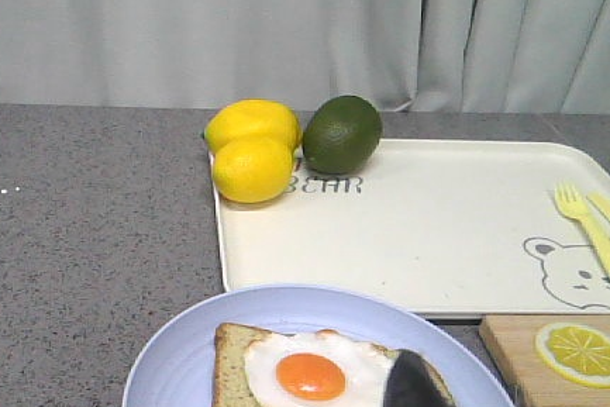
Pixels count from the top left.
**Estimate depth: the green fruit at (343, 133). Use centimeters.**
Around 61.8 cm

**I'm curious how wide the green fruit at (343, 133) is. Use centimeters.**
Around 7.1 cm

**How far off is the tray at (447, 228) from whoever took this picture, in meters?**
Around 0.591 m

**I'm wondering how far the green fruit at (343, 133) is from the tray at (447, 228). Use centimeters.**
Around 12.4 cm

